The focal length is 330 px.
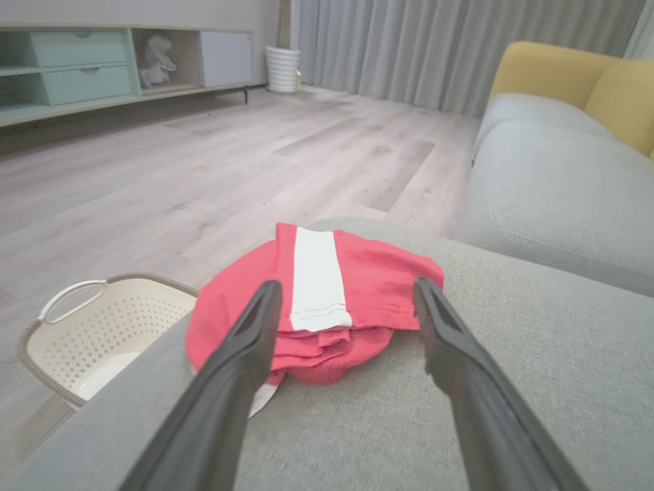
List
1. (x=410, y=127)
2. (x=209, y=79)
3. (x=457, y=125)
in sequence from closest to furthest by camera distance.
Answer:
(x=209, y=79) < (x=410, y=127) < (x=457, y=125)

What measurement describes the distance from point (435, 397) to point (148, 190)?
1356mm

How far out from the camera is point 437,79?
11.056 feet

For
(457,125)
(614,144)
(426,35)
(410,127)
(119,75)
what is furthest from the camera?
(426,35)

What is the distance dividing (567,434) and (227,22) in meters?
3.226

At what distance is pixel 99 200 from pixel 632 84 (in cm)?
241.3

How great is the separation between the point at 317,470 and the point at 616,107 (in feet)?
7.489

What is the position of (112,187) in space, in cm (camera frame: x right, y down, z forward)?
(-81.2, -22.0, 129.7)

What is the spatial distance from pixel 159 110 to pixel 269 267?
97.44 inches

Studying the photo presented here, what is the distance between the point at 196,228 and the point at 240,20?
2.464 metres

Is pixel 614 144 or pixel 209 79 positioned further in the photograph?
pixel 209 79

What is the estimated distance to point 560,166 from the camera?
77.2cm

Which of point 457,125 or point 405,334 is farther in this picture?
point 457,125

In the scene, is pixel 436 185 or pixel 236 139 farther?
pixel 236 139

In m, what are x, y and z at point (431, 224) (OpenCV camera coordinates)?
(0.406, -0.083, 1.272)

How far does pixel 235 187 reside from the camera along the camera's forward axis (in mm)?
1383

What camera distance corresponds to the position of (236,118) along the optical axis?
2300mm

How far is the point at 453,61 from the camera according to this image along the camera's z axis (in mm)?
3254

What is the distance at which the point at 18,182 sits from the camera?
4.186 feet

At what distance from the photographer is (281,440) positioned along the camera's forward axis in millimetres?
196

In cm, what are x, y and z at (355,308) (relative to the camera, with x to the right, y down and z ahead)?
(2.1, 4.5, 23.6)

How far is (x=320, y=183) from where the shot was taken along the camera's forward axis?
4.930ft

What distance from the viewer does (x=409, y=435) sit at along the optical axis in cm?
19.6
